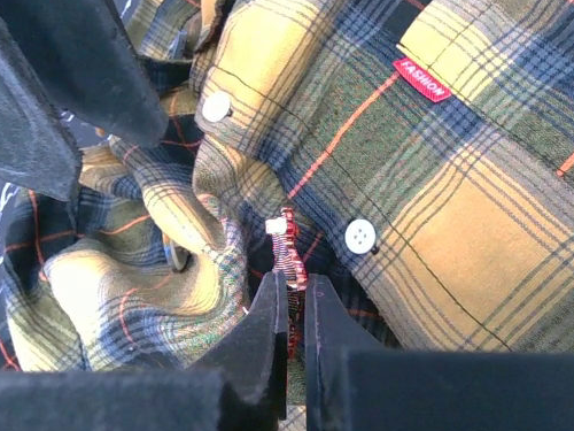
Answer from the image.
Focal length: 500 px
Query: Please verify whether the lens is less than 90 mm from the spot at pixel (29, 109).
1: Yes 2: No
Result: 2
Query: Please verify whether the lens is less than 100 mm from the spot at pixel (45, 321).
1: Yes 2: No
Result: 2
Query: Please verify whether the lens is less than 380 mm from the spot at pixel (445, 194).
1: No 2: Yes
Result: 2
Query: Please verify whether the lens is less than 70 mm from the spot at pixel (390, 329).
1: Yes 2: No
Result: 2
